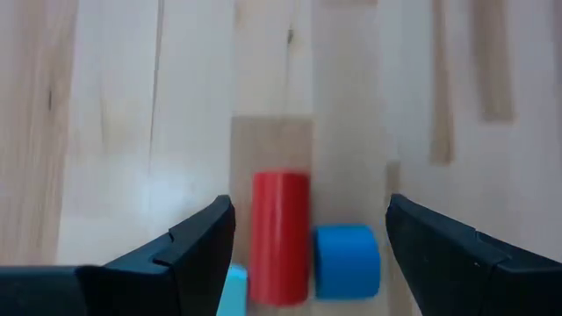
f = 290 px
### how much left or right till im lined up with the blue cube at <346, 262>
Give it in millimeters. Return JSON. Use signs: + is left.
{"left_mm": -21}

### Shift the hand to face the red wooden cylinder at <280, 236>: how much over and up or down, in millimeters? Return JSON. Use signs: + is left and up.
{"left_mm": 12, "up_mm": -22}

### Distance from the jaw tips to the red wooden cylinder at <280, 236> along the approach axis, in millimeters? Return JSON.
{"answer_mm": 15}

### How far off is the blue cube at <346, 262> from whoever took this picture, in millimeters? Return JSON.
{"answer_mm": 142}

